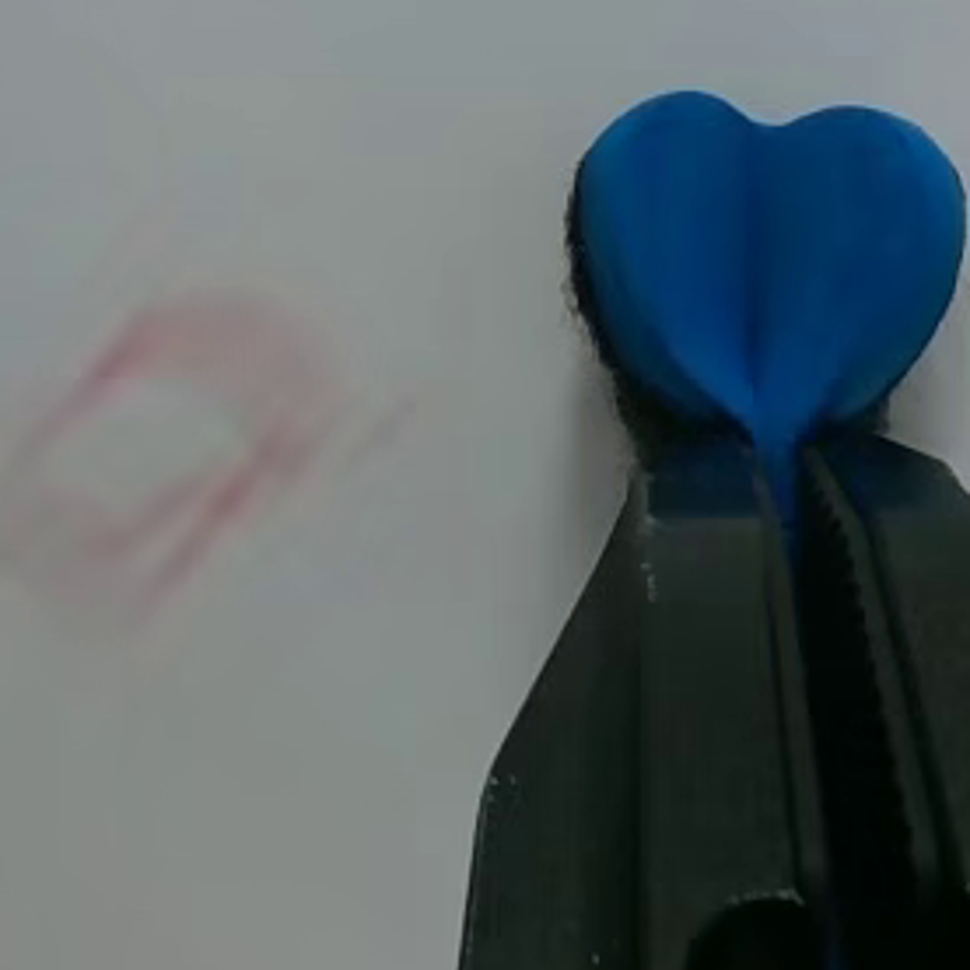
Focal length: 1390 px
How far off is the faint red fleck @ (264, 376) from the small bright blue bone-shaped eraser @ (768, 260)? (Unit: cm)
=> 4.5
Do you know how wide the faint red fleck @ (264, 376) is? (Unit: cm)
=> 1.8
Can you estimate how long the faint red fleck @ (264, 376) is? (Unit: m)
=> 0.032
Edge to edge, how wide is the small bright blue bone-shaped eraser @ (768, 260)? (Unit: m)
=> 0.028
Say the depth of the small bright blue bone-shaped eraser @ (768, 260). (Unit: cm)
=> 10.0
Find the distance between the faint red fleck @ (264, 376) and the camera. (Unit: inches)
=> 4.6
